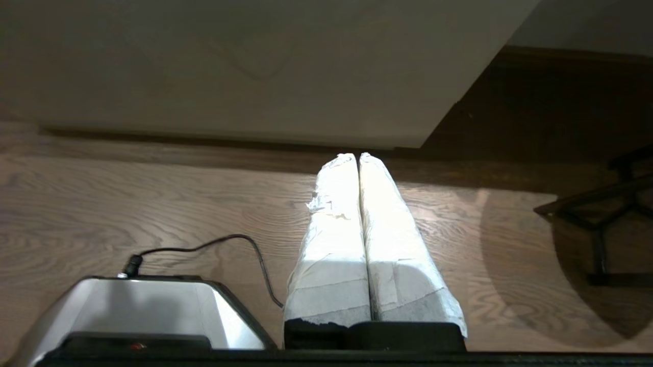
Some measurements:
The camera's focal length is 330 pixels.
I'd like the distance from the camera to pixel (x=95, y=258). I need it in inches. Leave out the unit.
33.4
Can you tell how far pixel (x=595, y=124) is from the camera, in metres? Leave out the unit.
0.965
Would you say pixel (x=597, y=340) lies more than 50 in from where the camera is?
Nope.
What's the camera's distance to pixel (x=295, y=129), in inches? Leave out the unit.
31.1
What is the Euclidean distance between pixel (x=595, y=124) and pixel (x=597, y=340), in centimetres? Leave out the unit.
59.8
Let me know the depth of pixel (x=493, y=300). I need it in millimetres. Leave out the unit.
835
